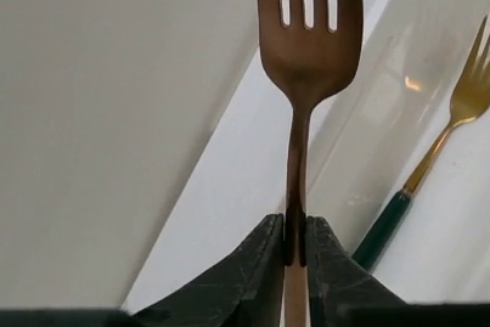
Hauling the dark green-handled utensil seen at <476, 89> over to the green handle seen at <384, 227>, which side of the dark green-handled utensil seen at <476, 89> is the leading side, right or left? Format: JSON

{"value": "left"}

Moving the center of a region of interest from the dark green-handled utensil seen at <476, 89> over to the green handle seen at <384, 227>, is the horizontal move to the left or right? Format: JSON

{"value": "left"}

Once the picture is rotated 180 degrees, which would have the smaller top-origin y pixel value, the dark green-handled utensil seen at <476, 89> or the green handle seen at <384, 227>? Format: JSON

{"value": "the green handle"}

